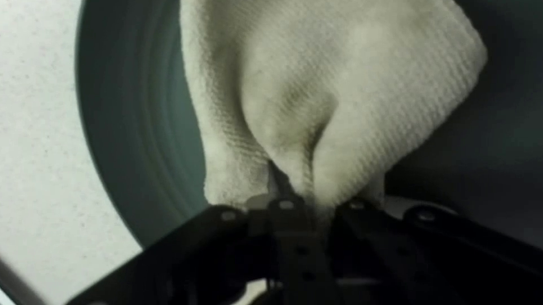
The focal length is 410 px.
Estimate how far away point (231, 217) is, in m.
0.12
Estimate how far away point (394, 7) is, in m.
0.14
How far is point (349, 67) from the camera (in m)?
0.15
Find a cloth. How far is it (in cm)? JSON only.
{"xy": [341, 49], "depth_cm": 14.9}
